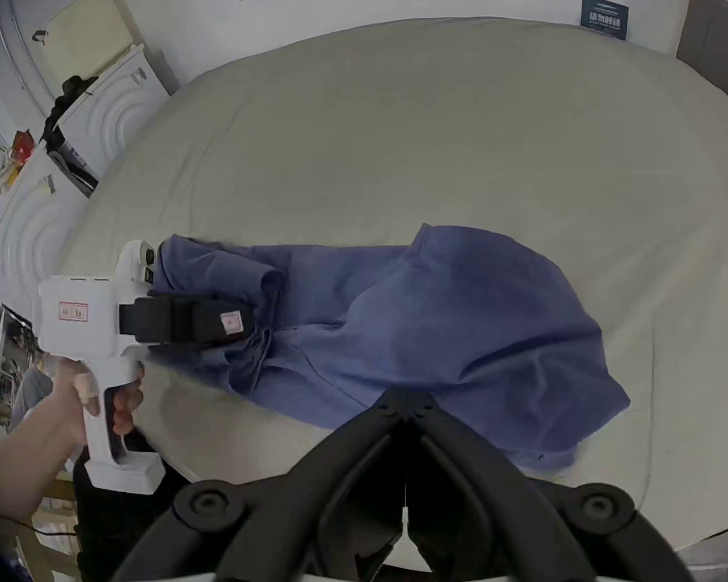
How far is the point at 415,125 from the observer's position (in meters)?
0.312

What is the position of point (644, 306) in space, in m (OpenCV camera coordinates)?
(0.229, 0.020, 0.155)

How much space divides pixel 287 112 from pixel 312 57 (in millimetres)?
334

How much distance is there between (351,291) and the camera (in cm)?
22.8

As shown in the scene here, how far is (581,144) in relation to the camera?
0.761ft

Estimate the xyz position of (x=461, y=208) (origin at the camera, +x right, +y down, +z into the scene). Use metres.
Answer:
(0.089, -0.076, 0.242)

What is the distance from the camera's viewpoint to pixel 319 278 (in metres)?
0.241

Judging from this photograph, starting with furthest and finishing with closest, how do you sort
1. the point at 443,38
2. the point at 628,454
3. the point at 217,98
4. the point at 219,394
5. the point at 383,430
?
the point at 217,98 > the point at 443,38 > the point at 219,394 > the point at 628,454 > the point at 383,430

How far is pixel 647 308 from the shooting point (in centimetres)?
15.4

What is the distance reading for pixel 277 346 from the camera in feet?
0.753

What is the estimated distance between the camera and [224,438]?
0.226 m

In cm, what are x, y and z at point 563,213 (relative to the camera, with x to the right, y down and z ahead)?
(18.3, -7.0, 21.0)

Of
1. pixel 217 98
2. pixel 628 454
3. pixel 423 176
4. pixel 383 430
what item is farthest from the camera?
pixel 217 98

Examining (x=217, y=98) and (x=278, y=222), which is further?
(x=217, y=98)

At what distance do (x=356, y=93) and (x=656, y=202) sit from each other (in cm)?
45.4

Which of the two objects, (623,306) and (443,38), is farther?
(443,38)

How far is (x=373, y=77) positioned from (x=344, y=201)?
1.018 ft

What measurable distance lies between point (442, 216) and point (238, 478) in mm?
303

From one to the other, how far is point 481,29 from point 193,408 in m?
0.935

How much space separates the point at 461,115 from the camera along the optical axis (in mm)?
299

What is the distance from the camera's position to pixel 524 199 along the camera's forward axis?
22.7 centimetres

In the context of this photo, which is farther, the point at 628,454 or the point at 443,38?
the point at 443,38

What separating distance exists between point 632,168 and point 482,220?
21.2 centimetres
